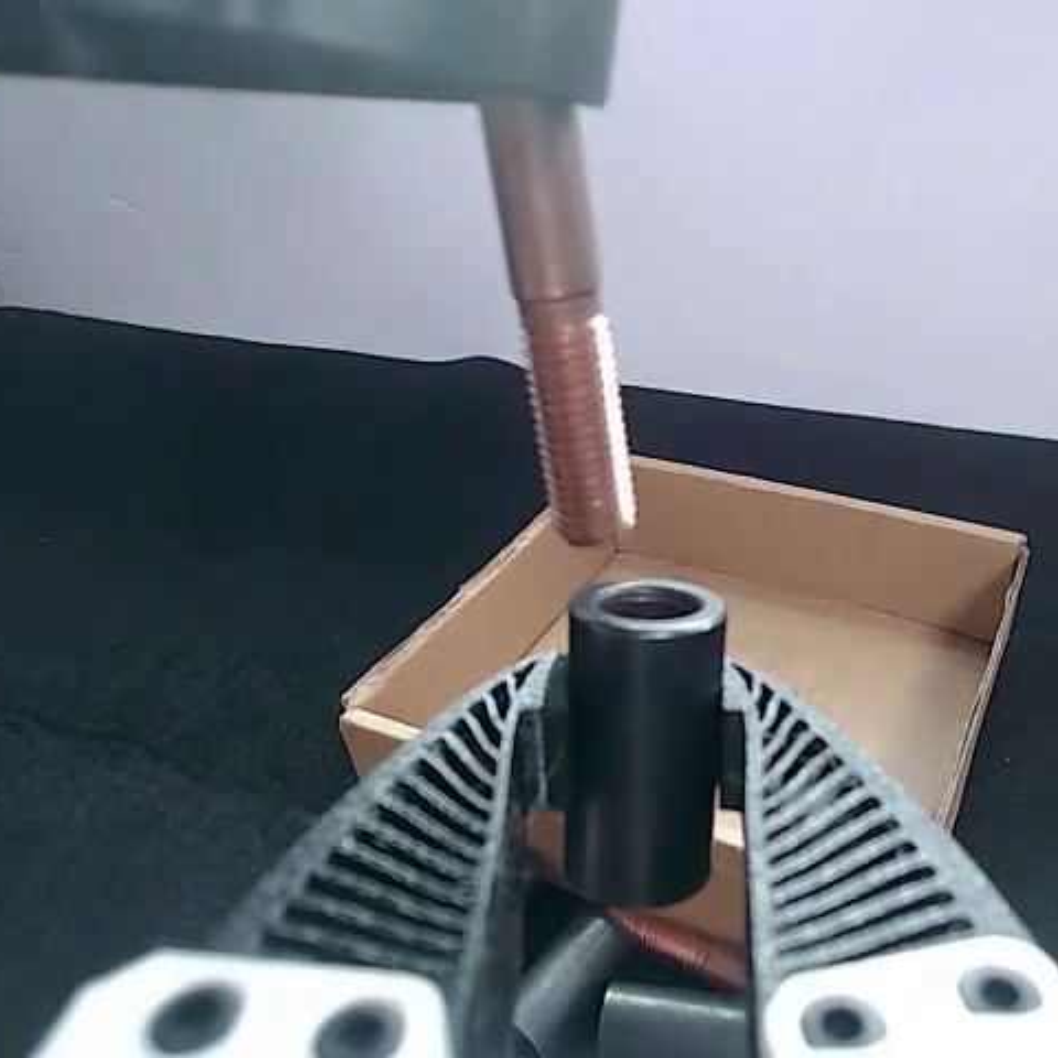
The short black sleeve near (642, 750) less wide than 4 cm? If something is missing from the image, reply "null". Yes
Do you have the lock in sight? No
